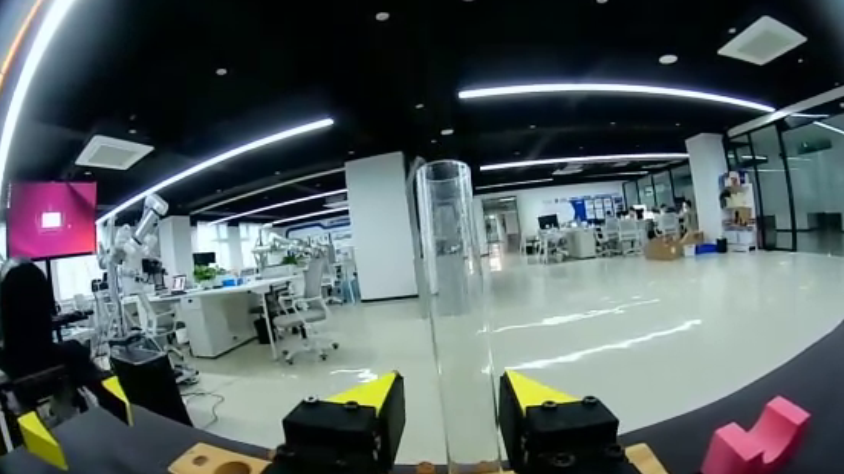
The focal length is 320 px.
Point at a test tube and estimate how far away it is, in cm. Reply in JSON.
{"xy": [456, 331], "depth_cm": 9.4}
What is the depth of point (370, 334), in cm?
343.4
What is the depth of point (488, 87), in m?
3.29
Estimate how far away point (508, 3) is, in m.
2.07
